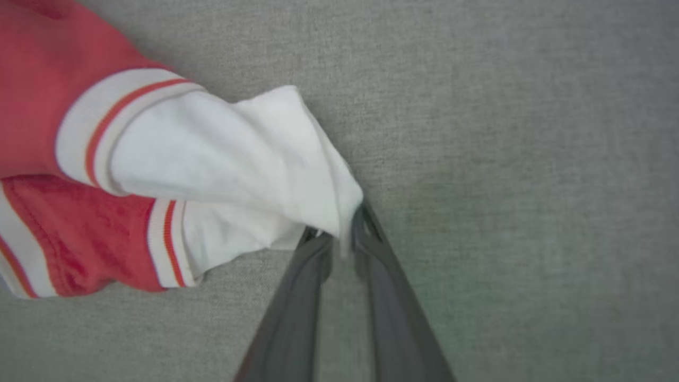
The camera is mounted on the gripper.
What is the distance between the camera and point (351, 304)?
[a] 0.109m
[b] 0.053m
a
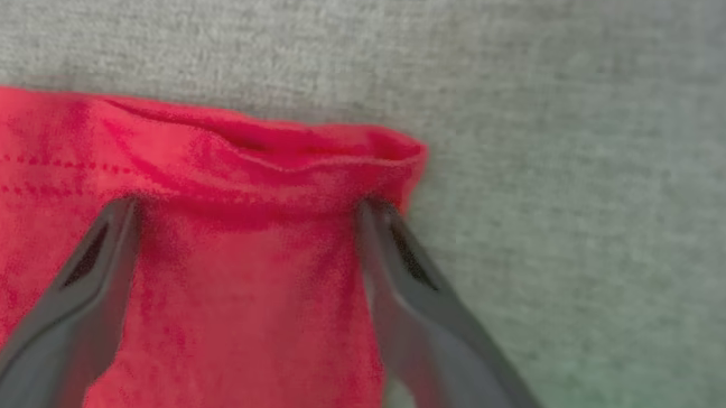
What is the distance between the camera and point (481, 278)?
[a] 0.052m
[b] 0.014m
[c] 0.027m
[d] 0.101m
d
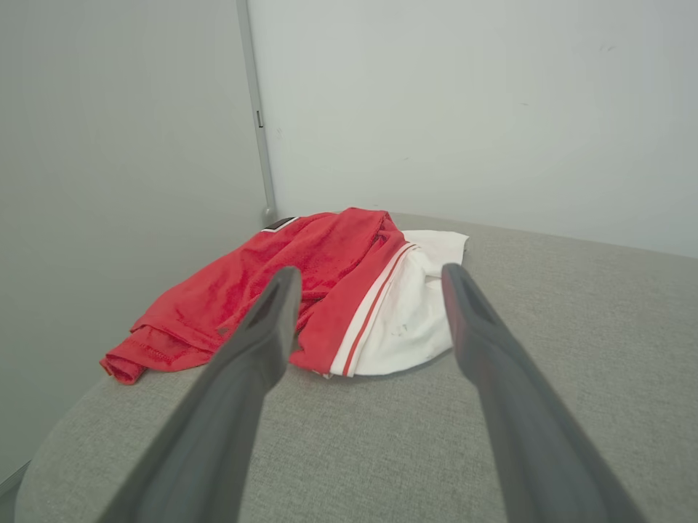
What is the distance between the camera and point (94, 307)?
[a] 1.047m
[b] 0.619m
b
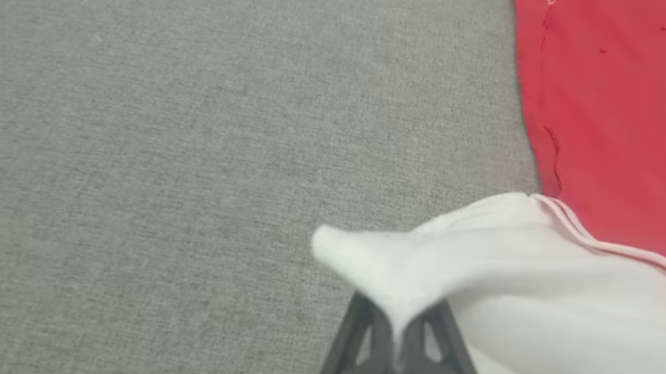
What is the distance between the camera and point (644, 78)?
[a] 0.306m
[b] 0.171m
a
